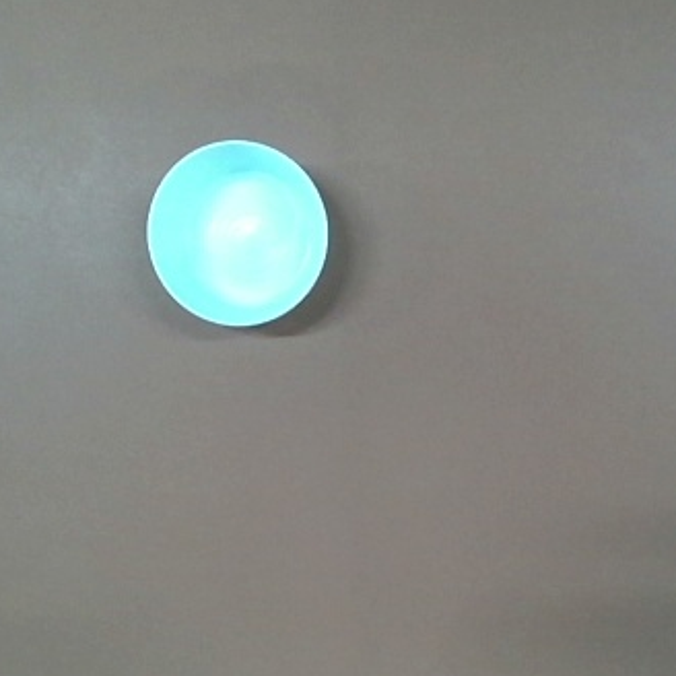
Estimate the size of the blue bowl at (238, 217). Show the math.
True span ~ 12.1 cm
Edge pixels: (237, 141), (237, 324)
Span in the image = 324 - 141 = 183 px
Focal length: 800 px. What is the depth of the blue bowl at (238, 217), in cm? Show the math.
Distance = focal length * true span / span in the image = 800 * 12.1 / 183 = 52.9 cm
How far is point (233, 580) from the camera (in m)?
0.594
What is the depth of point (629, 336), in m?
0.560
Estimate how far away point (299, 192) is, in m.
0.538
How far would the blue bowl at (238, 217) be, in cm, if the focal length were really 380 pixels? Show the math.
Distance = focal length * true span / span in the image = 380 * 12.1 / 183 = 25.1 cm
